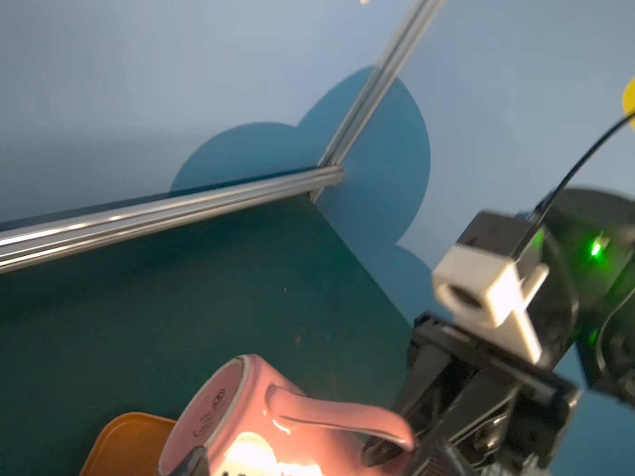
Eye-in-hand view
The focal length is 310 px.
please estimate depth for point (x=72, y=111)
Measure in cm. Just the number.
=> 32.8
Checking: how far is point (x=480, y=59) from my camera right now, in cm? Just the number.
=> 58.6
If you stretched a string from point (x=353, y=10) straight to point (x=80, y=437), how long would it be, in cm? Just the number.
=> 64.4
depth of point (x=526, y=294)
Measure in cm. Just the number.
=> 14.7
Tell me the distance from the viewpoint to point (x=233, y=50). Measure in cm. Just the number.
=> 40.9
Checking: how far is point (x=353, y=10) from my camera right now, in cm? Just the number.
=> 50.5
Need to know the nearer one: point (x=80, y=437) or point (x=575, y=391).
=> point (x=575, y=391)
